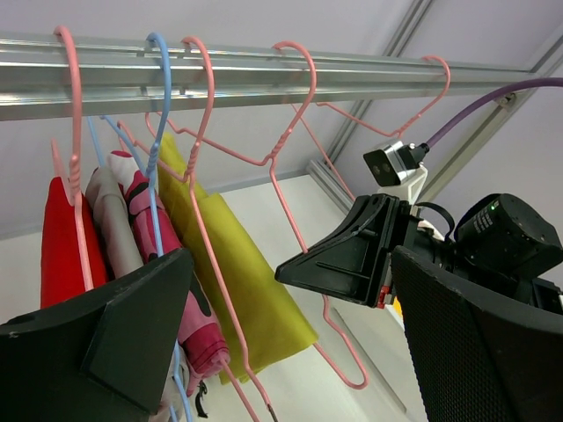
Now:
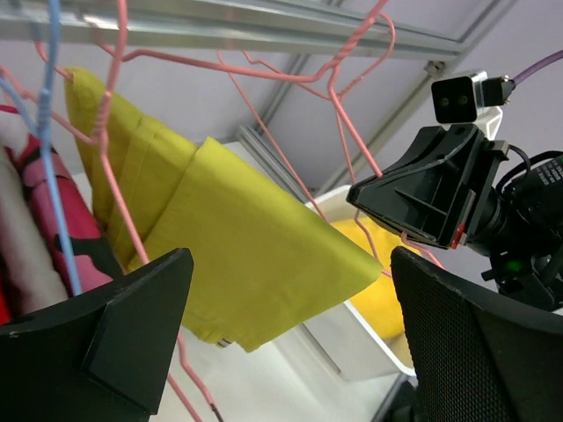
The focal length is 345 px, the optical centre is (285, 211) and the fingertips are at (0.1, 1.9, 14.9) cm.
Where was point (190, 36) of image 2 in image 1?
[261, 96]
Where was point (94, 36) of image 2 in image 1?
[191, 104]
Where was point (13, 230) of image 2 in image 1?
[121, 247]
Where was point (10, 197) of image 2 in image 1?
[120, 220]
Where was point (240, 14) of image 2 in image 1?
[303, 76]
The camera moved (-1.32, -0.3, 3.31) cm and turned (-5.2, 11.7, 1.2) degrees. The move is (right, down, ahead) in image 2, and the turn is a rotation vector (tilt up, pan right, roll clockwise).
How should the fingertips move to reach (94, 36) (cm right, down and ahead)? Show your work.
In image 1: (191, 104)
Lens distortion: small
Without the rotation = (191, 104) rotated by (5.2, -11.7, -1.2) degrees = (102, 61)
Shift in y = 61 - 36 = 25 px
Pixels from centre = 61 - 211 = -150 px
Depth = (focal length * move down - pixels from centre * move ahead) / shift = (345 * (-0.3) - (-150) * 3.31) / 25 = (-103.5 - (-496.5)) / 25 = 393 / 25 = 15.7 cm
Right of the camera: about -8.8 cm
Down from the camera: about -8.1 cm
From the fingertips = (right, down, depth) - fingertips = (-8.8, -8.1, 15.7) - (0.1, 1.9, 14.9) = (-8.9, -10.0, 0.8) cm
Between the fingers? no
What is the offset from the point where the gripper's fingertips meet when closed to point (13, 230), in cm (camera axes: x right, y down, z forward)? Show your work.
In image 1: (121, 247)
Lens distortion: small, but there's too little parallax to triangulate reliably
Depth by eye: about 26.2 cm
Right of the camera: about -21.0 cm
Down from the camera: about 1.5 cm
From the fingertips = (right, down, depth) - fingertips = (-21.0, 1.5, 26.2) - (0.1, 1.9, 14.9) = (-21.1, -0.4, 11.3) cm
Between the fingers? no
